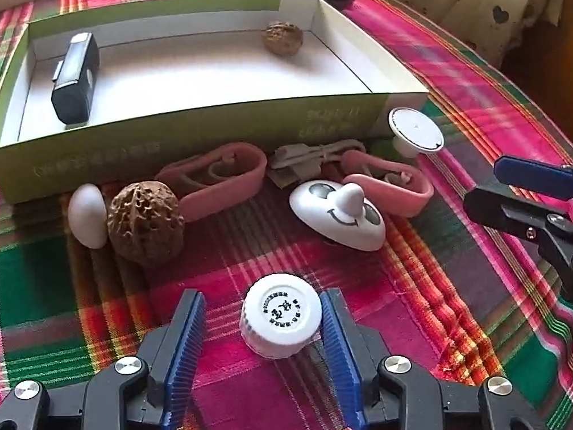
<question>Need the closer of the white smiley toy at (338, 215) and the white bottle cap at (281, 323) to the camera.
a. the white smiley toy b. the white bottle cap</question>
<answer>b</answer>
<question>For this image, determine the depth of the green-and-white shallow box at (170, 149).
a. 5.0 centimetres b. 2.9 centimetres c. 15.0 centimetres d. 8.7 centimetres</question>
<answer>c</answer>
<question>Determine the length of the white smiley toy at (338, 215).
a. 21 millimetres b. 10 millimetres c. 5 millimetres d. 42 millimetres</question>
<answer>d</answer>
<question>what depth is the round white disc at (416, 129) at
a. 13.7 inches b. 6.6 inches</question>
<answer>b</answer>
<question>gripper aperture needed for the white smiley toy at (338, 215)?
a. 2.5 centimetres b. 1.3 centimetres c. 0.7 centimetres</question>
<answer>a</answer>
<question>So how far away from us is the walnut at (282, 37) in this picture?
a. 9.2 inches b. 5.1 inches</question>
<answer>a</answer>
